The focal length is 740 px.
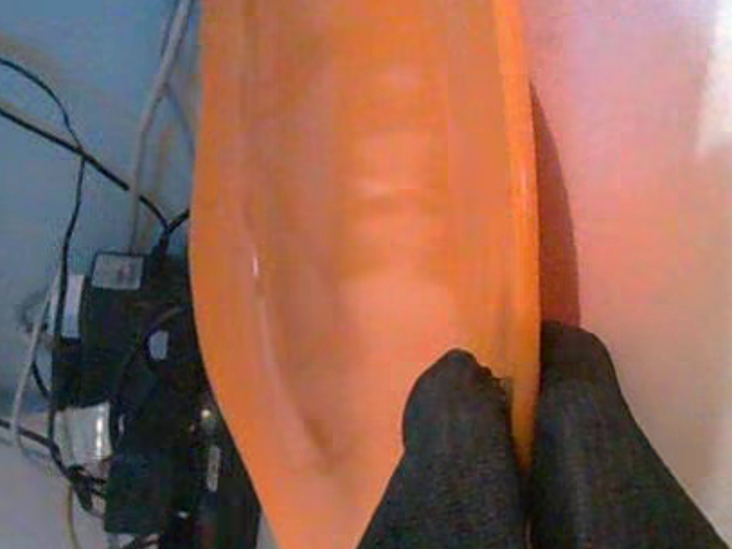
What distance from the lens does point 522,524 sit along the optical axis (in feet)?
0.211

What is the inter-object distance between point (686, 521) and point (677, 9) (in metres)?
0.067

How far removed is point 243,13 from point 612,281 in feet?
0.551

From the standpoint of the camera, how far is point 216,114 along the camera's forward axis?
0.838 ft

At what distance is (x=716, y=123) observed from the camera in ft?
0.286

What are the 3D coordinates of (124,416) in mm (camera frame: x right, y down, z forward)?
(-177, 107, 557)

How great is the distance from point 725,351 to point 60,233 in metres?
0.610

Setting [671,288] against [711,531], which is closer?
[711,531]

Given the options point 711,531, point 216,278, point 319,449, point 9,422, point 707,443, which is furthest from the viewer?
point 9,422

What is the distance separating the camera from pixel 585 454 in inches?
2.63

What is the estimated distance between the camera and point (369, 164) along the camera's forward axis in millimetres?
175

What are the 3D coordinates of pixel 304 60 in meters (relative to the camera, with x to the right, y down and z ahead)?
(-0.015, -0.056, 0.202)

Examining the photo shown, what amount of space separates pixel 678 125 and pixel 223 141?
0.188m

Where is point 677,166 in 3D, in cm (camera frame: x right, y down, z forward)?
(4.0, -1.4, 9.1)

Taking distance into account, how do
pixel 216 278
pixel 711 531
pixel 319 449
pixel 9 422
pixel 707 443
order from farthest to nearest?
pixel 9 422 > pixel 216 278 > pixel 319 449 > pixel 707 443 > pixel 711 531

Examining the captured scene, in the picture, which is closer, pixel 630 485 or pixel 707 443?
pixel 630 485

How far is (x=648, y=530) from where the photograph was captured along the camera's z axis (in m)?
0.059

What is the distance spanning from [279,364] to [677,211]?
0.167m

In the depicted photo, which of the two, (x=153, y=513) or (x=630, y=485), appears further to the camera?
(x=153, y=513)

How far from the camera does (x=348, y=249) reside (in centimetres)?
18.6

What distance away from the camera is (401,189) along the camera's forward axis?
0.534 feet

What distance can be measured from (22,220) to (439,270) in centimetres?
54.4

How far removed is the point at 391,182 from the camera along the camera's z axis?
16.7 centimetres
